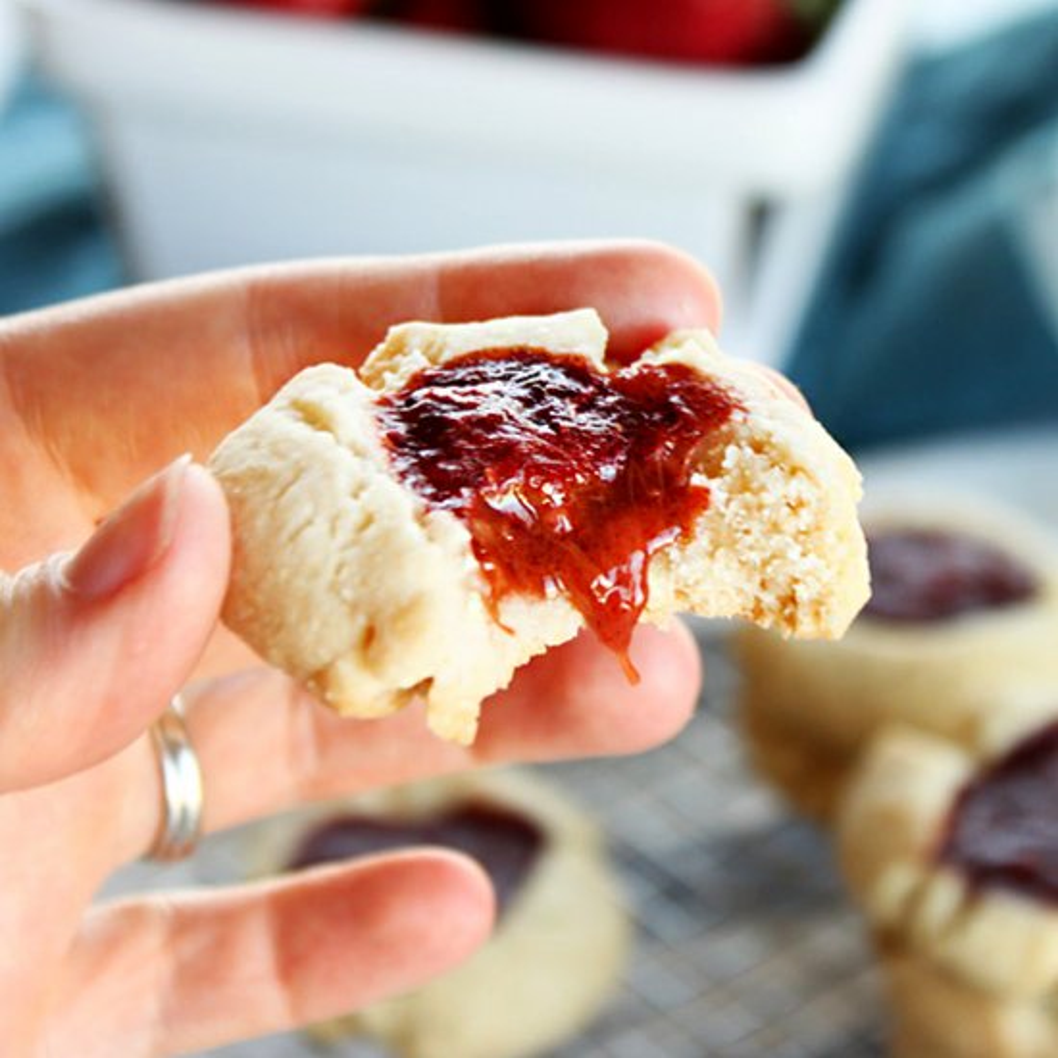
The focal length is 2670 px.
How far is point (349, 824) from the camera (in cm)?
39.1
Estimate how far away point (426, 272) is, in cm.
27.4
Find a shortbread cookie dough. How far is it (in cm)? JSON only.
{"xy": [524, 512], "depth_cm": 23.0}
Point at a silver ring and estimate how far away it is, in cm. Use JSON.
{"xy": [177, 787], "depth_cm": 29.5}
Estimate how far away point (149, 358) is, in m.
0.280
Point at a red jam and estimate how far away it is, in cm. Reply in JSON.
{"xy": [558, 468], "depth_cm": 23.2}
